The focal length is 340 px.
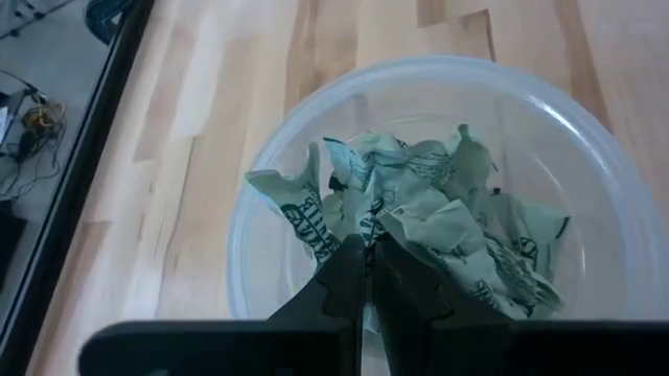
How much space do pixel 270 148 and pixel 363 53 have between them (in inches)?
5.69

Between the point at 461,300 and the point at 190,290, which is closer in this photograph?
the point at 461,300

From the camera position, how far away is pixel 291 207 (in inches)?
4.20

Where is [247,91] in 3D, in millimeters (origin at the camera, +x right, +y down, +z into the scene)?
(-73, -81, 274)

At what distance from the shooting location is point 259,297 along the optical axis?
4.33 inches

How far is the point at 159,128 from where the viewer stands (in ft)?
1.006

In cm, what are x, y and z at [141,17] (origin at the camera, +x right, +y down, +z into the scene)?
(-22.7, -20.2, 38.8)

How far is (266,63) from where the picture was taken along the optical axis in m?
0.276

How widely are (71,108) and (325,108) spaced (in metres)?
2.884

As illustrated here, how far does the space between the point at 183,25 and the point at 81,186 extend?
0.192 m

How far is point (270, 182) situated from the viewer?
0.349 ft

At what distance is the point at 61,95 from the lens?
2.423 meters

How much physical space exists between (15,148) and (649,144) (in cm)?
324.0

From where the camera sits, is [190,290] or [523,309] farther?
[190,290]

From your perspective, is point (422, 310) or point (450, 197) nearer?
point (422, 310)

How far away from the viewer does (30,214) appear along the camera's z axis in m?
2.016

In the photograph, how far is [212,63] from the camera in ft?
1.011

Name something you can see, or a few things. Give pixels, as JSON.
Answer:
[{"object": "cup", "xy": [251, 198]}]
